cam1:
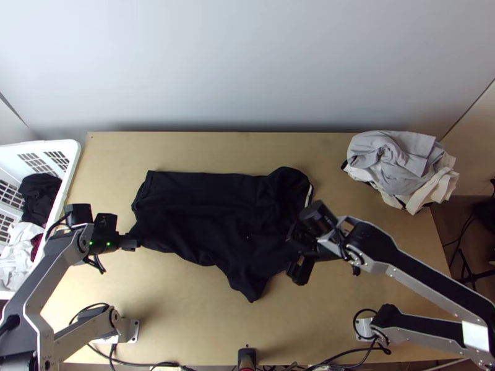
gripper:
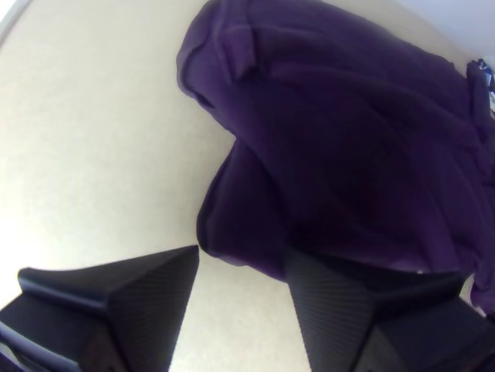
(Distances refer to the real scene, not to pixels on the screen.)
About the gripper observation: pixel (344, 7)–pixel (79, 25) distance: 0.309 metres.
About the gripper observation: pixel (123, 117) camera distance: 0.133 metres.
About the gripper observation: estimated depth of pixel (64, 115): 0.123 metres.
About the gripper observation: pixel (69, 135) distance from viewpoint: 0.121 metres.
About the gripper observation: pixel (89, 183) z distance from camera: 0.119 metres.
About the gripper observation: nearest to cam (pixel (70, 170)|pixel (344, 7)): Pixel (70, 170).
